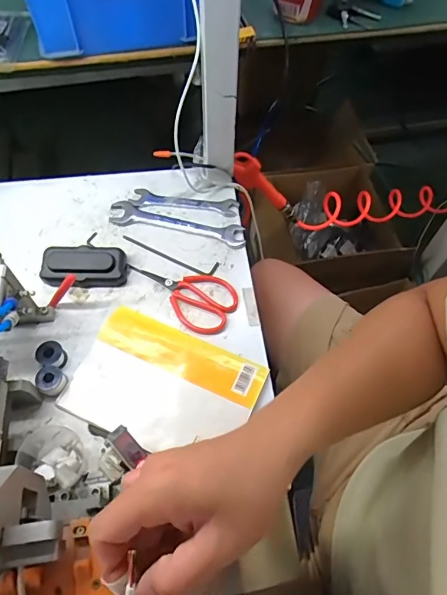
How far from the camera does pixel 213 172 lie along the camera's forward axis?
2.081ft

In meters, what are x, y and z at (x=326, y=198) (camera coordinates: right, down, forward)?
(0.208, -0.199, 0.860)

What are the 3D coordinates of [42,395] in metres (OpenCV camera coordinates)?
(-0.204, 0.111, 0.481)

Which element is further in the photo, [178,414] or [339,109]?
[339,109]

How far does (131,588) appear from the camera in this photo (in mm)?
204

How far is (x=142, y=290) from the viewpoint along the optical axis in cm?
56.2

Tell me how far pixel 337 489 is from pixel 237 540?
30.5cm

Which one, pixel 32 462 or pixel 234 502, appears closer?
pixel 234 502

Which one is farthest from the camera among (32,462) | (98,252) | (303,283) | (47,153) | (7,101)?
(47,153)

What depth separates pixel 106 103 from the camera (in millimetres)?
1402

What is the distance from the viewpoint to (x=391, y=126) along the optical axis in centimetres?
146.8

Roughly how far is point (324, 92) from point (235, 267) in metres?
0.738

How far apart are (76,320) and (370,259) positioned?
71.9cm

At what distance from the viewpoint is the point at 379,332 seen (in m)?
0.361

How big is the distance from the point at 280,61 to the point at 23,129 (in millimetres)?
1221

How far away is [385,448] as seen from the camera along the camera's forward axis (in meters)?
0.391

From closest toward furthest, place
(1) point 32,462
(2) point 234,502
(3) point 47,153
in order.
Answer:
(2) point 234,502
(1) point 32,462
(3) point 47,153

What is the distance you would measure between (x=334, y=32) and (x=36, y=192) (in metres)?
0.507

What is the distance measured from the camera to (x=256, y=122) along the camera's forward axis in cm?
119.3

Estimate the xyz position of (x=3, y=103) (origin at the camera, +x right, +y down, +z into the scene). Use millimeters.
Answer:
(-760, -672, 1478)

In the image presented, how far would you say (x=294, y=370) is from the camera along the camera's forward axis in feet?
2.184

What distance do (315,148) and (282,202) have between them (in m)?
0.784

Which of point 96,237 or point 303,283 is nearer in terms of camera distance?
point 96,237
